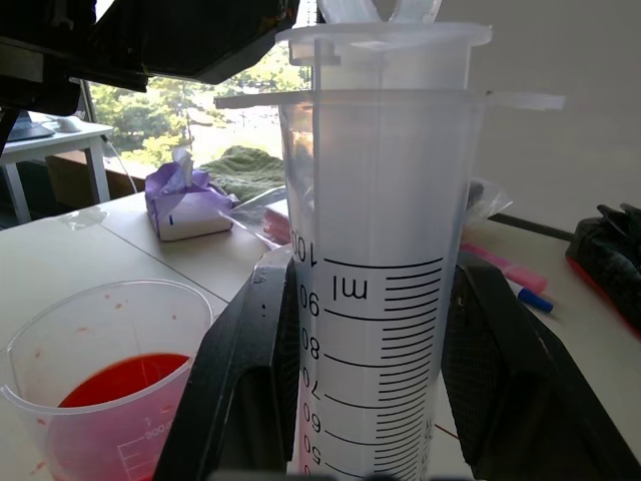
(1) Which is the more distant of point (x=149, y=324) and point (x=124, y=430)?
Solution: Point (x=149, y=324).
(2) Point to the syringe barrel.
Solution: (x=386, y=200)
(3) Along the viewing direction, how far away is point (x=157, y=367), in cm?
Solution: 23.4 centimetres.
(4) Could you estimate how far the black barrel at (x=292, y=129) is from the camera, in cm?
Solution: Not in the image.
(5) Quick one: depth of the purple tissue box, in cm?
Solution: 50.0 centimetres.
